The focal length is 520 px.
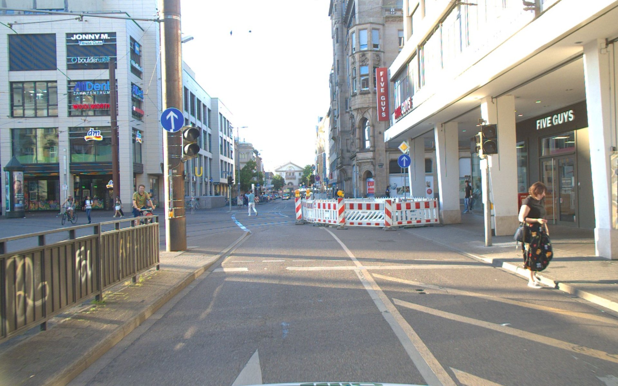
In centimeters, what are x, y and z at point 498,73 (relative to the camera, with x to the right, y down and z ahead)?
(459, -275, 1292)

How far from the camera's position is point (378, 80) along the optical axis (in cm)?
2891

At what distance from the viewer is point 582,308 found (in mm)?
6791

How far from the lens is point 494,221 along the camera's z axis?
1615cm

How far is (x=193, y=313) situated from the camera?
21.8 feet

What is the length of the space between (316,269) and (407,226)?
1217 centimetres

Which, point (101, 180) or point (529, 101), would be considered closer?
point (529, 101)

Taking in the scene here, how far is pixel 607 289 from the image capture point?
755cm

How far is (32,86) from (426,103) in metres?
45.8

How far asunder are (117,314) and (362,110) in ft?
154

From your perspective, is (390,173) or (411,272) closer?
(411,272)

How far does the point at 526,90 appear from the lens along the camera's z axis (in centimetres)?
1532

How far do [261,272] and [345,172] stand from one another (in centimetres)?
5609

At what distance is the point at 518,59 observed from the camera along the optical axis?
38.5 ft

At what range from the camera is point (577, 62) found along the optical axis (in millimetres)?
12008

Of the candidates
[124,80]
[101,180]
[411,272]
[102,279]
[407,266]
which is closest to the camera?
[102,279]

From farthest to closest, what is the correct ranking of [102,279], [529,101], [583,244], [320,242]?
1. [529,101]
2. [320,242]
3. [583,244]
4. [102,279]

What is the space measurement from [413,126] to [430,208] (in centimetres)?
384

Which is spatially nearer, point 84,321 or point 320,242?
point 84,321

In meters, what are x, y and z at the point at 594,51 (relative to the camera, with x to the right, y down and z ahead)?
(5.55, -2.60, 10.29)

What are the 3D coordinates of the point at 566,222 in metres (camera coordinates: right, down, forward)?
(9.11, 1.14, 18.79)

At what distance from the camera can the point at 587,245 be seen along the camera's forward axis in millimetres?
12433

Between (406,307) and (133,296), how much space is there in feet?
12.2
